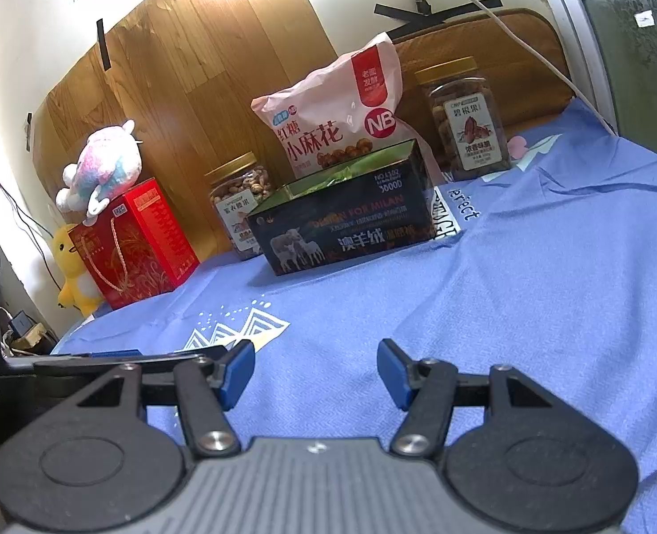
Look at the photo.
(1) distance the spot at pixel (516, 184) and the dark open tin box at pixel (346, 230)
Measure in centimeters.
Solution: The actual distance between the spot at pixel (516, 184) and the dark open tin box at pixel (346, 230) is close to 19.3 centimetres.
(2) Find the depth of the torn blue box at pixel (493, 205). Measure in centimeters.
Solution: I don't see a torn blue box.
(3) I want to know how far the spot at pixel (545, 84) is from the camera. Measure in centimeters.
Solution: In this image, the depth of the spot at pixel (545, 84) is roughly 41.0 centimetres.
(4) Work out how far the spot at pixel (400, 56) is from the camera's viewpoint. Measure in centimeters.
Solution: The scene depth at the spot at pixel (400, 56) is 42.7 centimetres.
(5) Let me check the distance from the spot at pixel (61, 247) to the red gift box at pixel (137, 245). Measure in centimeters.
Solution: Straight-line distance, the spot at pixel (61, 247) to the red gift box at pixel (137, 245): 24.5 centimetres.
(6) Is the pink snack bag more remote from the camera than the spot at pixel (525, 337)?
Solution: yes
(7) closer one? the spot at pixel (141, 385) / the nut jar at pixel (239, 200)
Solution: Of the spot at pixel (141, 385) and the nut jar at pixel (239, 200), nearest the camera position is the spot at pixel (141, 385).
